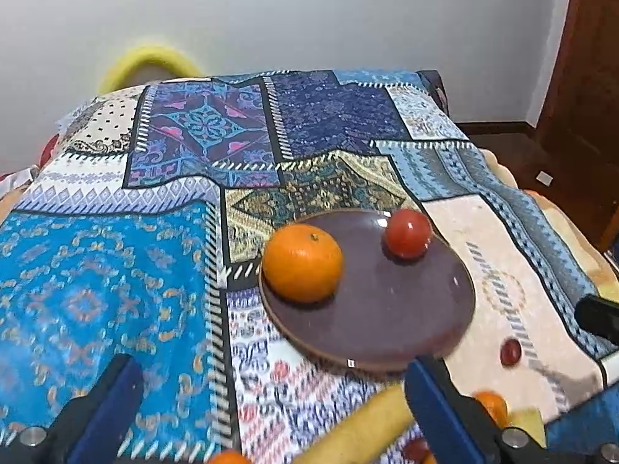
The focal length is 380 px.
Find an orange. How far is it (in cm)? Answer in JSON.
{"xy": [303, 258], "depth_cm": 29.4}
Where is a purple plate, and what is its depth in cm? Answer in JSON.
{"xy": [392, 311], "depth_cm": 31.7}
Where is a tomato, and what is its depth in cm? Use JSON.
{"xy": [410, 230], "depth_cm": 34.0}
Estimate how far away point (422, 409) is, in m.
0.089
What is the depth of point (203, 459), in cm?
23.1
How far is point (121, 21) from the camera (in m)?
1.003
